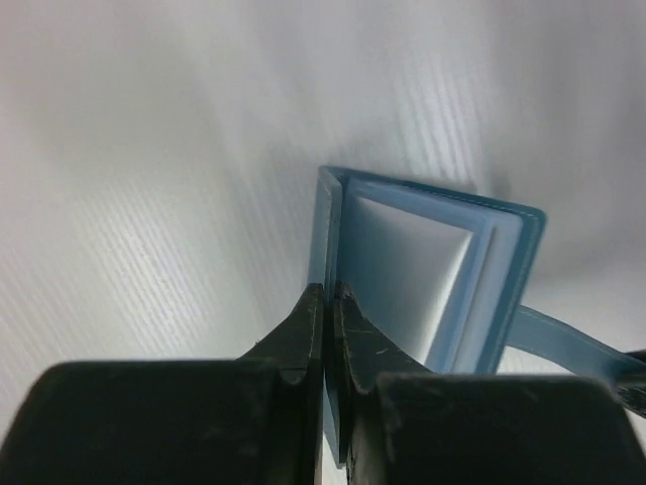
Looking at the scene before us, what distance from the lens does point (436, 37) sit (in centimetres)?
16.2

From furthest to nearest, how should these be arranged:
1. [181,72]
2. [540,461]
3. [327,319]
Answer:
[181,72]
[327,319]
[540,461]

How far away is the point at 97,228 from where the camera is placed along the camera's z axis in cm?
17.8

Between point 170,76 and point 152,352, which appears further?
point 152,352

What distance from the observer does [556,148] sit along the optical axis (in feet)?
0.586

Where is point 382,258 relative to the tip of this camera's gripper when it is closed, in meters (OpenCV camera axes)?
(0.023, -0.012, 0.027)

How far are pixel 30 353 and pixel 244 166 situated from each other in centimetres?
14.4

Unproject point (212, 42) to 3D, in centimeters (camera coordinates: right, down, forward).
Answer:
(-4.7, -8.1, 15.8)

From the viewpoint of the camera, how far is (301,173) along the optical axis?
0.176 meters

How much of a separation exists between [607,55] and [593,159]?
44 millimetres

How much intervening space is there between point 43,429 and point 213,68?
0.158 meters

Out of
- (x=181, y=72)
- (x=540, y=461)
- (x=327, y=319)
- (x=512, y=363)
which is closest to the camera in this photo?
(x=540, y=461)

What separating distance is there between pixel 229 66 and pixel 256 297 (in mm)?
104

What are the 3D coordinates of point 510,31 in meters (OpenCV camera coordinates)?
(0.076, -0.088, 0.163)

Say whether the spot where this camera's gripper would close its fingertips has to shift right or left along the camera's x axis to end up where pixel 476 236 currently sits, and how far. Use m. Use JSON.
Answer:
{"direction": "right", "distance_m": 0.063}

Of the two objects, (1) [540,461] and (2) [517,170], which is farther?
(2) [517,170]

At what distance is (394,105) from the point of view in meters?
0.169

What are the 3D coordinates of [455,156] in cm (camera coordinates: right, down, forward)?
(5.7, -3.9, 17.7)

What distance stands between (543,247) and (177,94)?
0.183 m

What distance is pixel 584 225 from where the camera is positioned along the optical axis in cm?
19.1

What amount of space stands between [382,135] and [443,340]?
9.7cm

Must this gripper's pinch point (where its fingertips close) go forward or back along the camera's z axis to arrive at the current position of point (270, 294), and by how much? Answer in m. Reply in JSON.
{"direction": "forward", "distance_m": 0.043}

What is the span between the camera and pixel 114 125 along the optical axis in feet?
0.541

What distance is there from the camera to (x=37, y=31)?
15.3 cm

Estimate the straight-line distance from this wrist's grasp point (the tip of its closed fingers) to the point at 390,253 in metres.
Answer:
0.040

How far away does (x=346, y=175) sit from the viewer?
0.564ft

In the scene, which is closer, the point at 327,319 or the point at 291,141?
the point at 327,319
